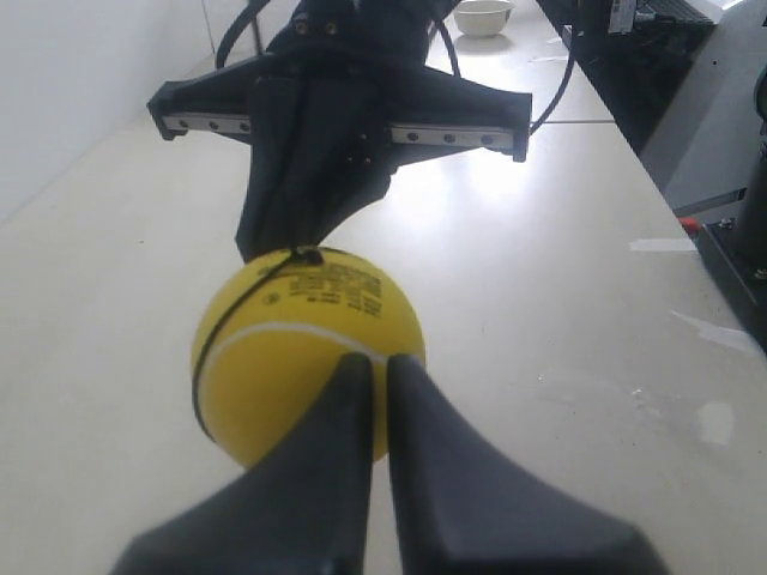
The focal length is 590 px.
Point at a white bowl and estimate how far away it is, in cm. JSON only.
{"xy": [483, 24], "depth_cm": 113.4}
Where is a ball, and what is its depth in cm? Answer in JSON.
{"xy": [267, 350], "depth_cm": 12.1}
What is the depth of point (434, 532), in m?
0.055
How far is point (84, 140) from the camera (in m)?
0.768
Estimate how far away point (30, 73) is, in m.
0.663
